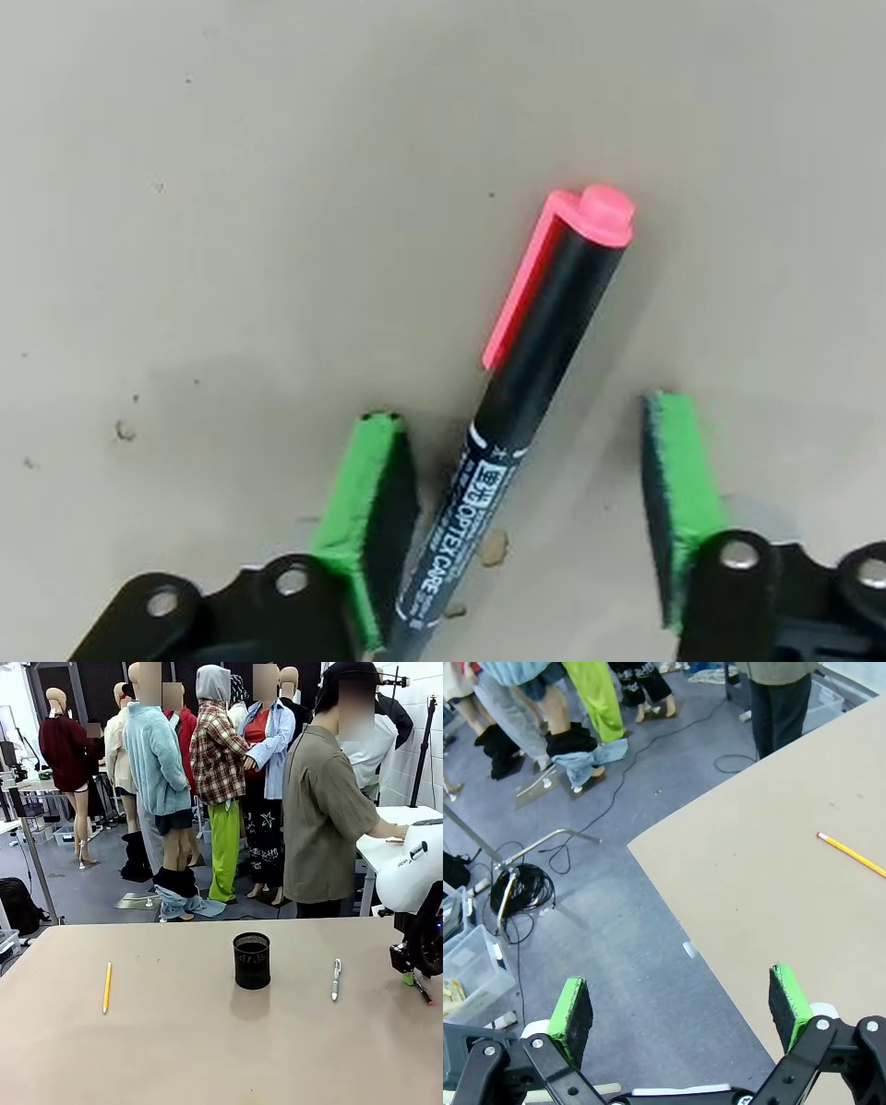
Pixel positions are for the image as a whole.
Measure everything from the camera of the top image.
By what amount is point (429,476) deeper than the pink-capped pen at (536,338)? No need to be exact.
30 mm.

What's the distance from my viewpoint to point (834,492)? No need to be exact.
164 mm.

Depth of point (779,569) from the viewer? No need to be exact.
98 mm.

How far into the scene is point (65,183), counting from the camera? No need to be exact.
126 mm.

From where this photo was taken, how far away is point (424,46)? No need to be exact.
114 mm.

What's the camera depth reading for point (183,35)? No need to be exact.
113 mm.

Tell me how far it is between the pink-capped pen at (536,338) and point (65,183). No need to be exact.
81 mm.

